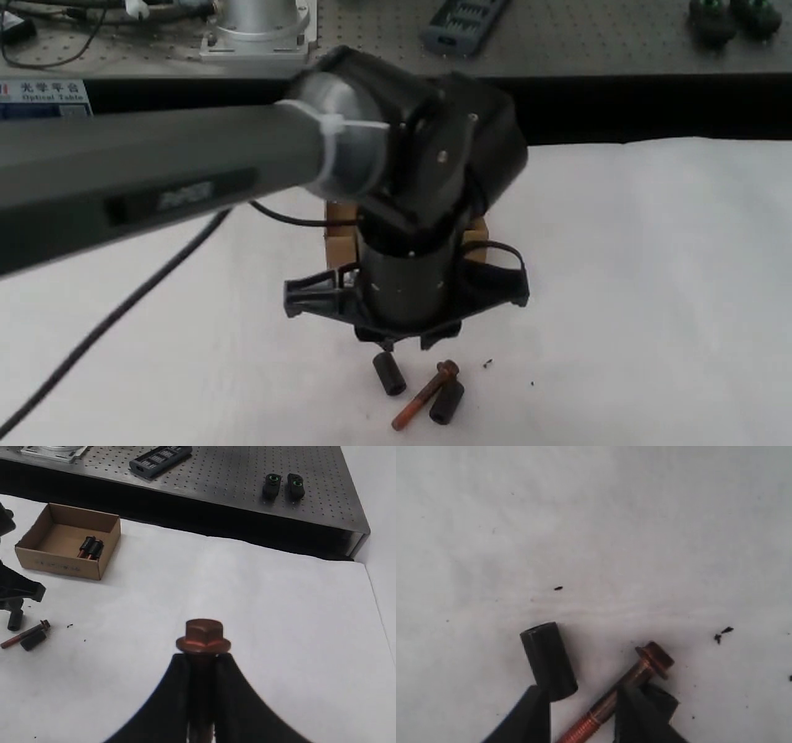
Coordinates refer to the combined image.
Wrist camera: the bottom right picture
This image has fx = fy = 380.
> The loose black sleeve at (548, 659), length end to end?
The actual length of the loose black sleeve at (548, 659) is close to 3.3 centimetres.
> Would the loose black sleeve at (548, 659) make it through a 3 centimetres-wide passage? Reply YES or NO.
YES
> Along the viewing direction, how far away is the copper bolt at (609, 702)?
The copper bolt at (609, 702) appears at a camera distance of 17.1 centimetres.
